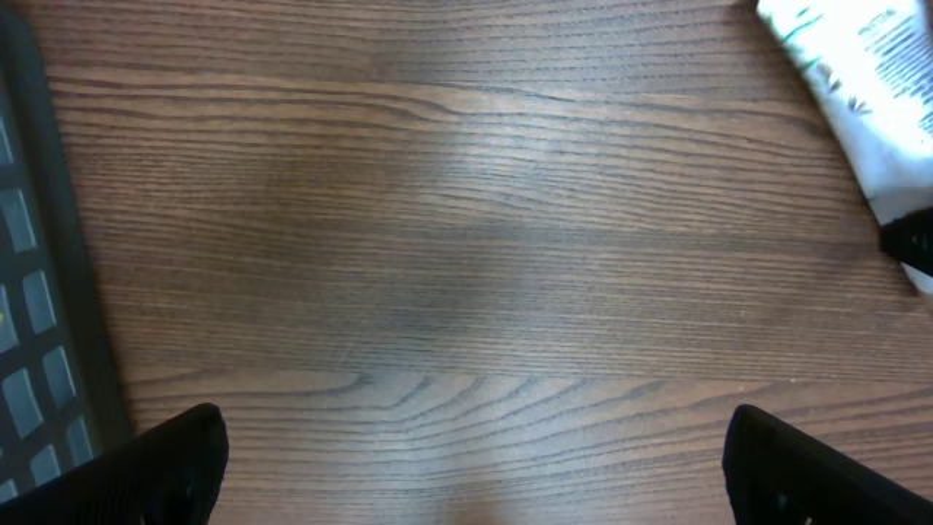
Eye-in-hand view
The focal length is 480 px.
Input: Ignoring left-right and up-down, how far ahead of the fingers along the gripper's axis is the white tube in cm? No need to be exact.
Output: about 18 cm
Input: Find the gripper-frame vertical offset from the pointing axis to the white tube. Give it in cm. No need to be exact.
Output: 7 cm up
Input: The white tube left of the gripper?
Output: no
